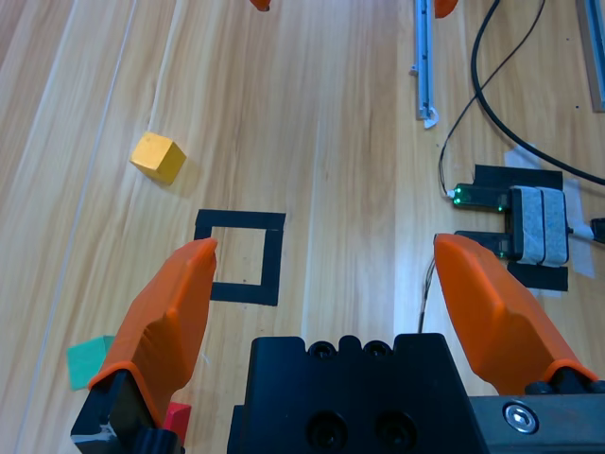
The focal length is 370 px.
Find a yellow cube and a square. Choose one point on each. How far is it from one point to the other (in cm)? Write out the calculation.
Yellow cube: pixel (158, 156), depth: about 41.2 cm
Square: pixel (263, 293), depth: about 39.3 cm
Offset in the image plane: about 19.0 cm
Depth offset = 41.2 - 39.3 = 1.9 cm
Distance = sqrt(offset in the image plane^2 + depth offset^2) = sqrt(19.0^2 + 1.9^2) = 19.1 cm
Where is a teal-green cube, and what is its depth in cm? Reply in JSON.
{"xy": [85, 357], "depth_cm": 35.5}
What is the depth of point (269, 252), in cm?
40.5
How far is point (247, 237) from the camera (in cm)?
41.3
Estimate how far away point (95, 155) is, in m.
0.47
